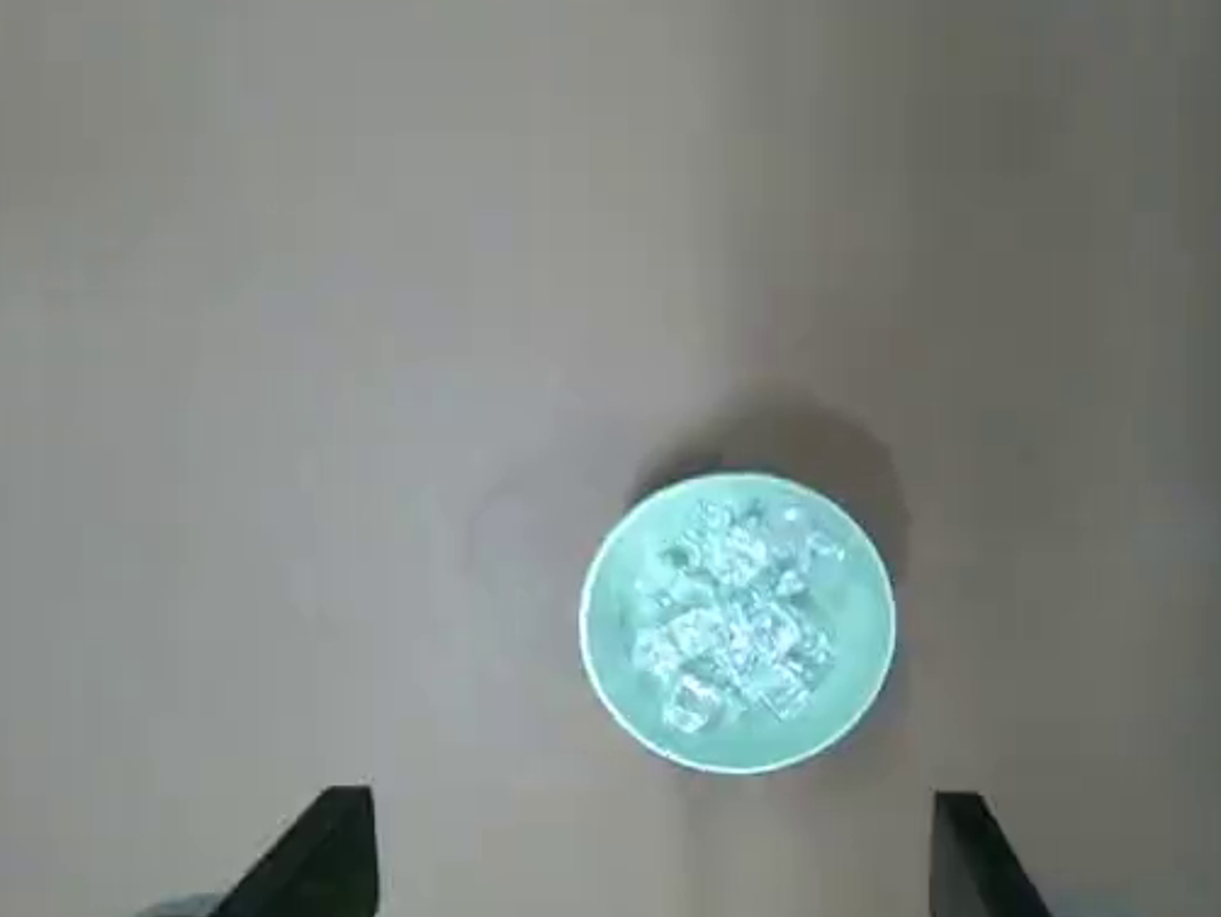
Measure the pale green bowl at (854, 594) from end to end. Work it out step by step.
Actual size ~ 13.5 cm
Edge pixels: (580, 622), (893, 622)
Size in the image = 893 - 580 = 313 px
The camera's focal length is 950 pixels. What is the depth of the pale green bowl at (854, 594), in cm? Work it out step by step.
Distance = focal length * actual size / size in the image = 950 * 13.5 / 313 = 41.0 cm
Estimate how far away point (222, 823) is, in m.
0.480
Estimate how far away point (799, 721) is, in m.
0.432
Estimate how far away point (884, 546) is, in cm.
45.1
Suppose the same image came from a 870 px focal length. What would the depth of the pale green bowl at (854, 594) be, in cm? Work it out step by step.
Distance = focal length * actual size / size in the image = 870 * 13.5 / 313 = 37.5 cm
